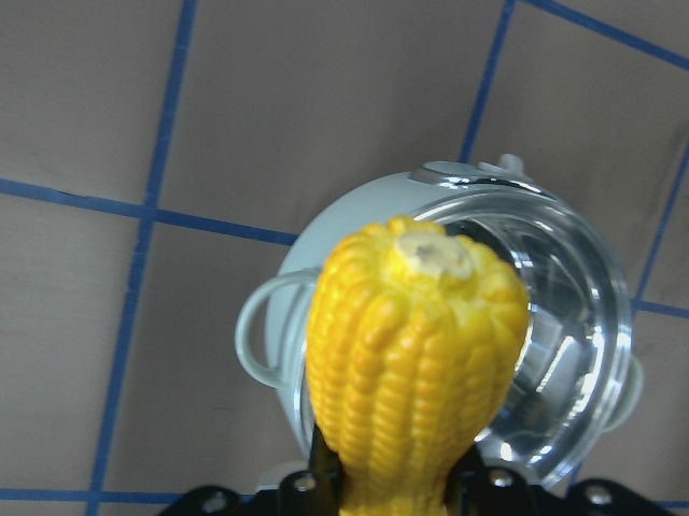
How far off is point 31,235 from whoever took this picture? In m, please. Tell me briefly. The estimated depth of point 31,235 from the camera is 0.350 m.
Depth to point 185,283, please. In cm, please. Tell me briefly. The camera is separated from point 185,283 by 38.4 cm.
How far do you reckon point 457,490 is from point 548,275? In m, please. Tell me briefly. Straight-line distance, point 457,490 to point 548,275: 0.294 m.
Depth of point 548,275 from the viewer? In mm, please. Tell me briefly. The camera sees point 548,275 at a depth of 384 mm.
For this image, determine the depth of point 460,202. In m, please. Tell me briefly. The range from the camera to point 460,202 is 0.292 m.
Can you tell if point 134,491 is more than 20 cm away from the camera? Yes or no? yes
